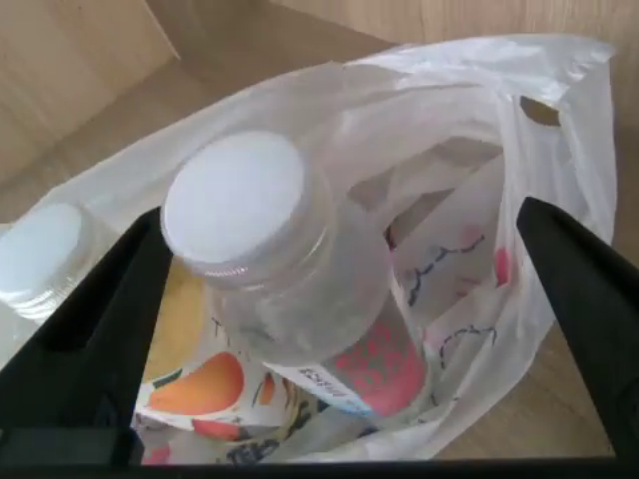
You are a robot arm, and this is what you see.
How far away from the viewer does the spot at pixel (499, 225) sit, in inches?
Around 10.7 inches

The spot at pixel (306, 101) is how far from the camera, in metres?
Around 0.261 metres

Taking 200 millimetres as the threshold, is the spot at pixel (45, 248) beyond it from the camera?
No

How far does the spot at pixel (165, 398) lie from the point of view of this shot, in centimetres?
Around 17.5 centimetres

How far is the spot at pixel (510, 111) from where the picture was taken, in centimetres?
Around 24.7 centimetres

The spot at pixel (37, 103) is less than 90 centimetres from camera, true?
Yes

